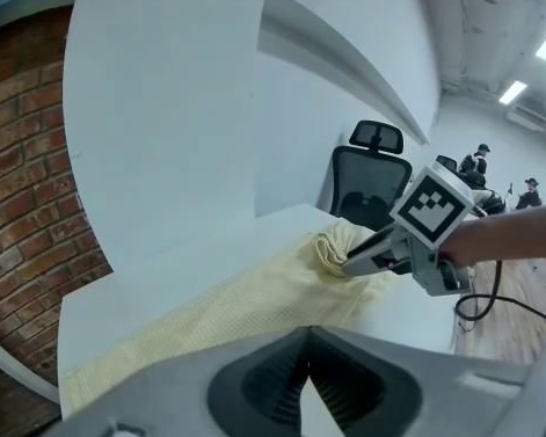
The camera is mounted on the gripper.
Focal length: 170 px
**Question:** The surface at [420, 253] is how far from the camera (mm)? Answer in a sentence.
**Answer:** That's 145 mm.

**Question:** Along the viewing direction, how far away is the surface at [279, 291] (mm)? Answer in a sentence.
**Answer:** That's 288 mm.

**Question:** Give me the depth of the surface at [242, 211]. Answer in mm. Answer in a sentence.
**Answer:** The depth is 537 mm.

**Question:** The surface at [436, 111] is further than the surface at [352, 226] by how much (mm)? Tell me briefly.
**Answer:** About 2090 mm further away.

**Question:** How far is the surface at [289, 318] from me, looking through this camera (mm)? Tell me briefly.
**Answer:** Somewhere near 242 mm.

**Question:** How far away does the surface at [268, 159] sit from the point where this was shot (mm)? Answer in a sentence.
**Answer:** It's roughly 760 mm from the lens.

**Question:** what is distance between the surface at [352, 226] and the surface at [242, 211]
Answer in mm. Tell me briefly.
**Answer:** Around 336 mm.

